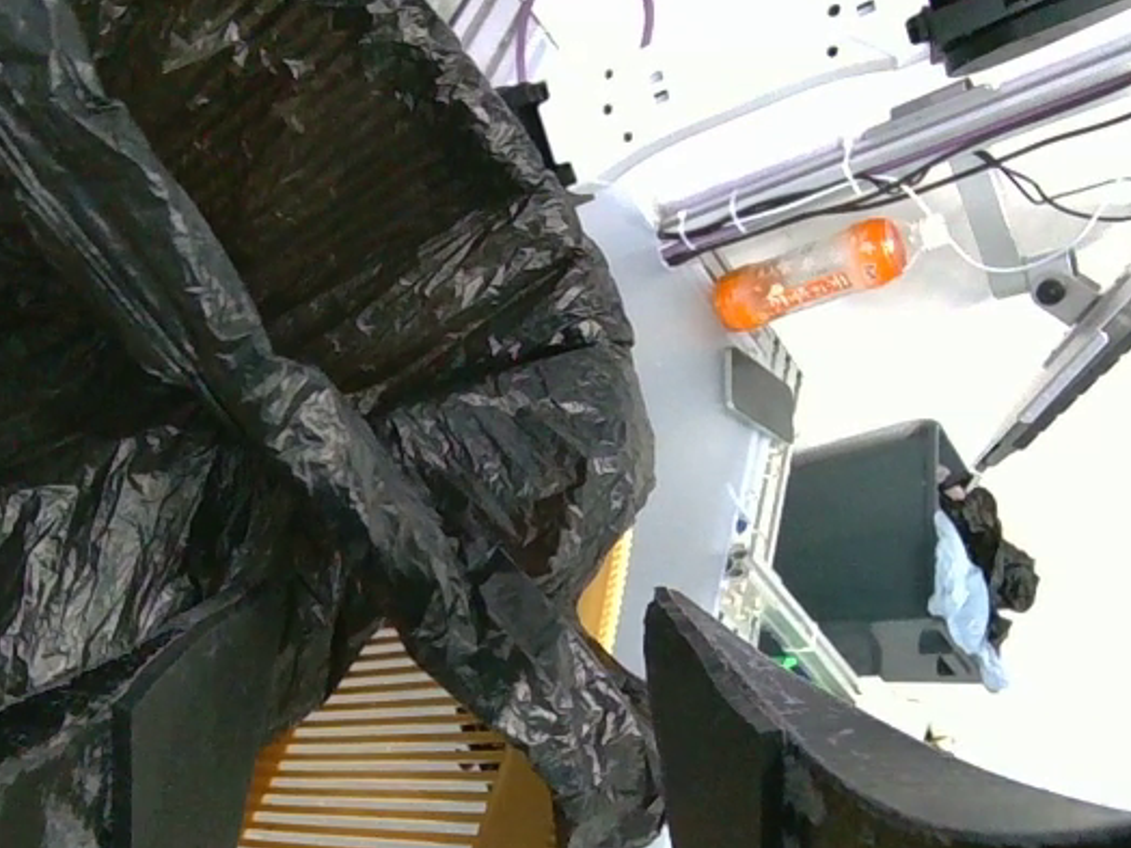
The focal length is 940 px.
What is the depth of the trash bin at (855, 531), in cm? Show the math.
Physical size ≈ 34.5 cm
Opposite edges: (866, 435), (879, 676)
Apparent size = √((879 - 866)² + (676 - 435)²) = 241 px
Depth = focal length × physical size / apparent size = 940 × 34.5 / 241 = 134.6 cm
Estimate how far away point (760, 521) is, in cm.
96.7
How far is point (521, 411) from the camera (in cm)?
23.2
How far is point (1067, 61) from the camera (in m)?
0.674
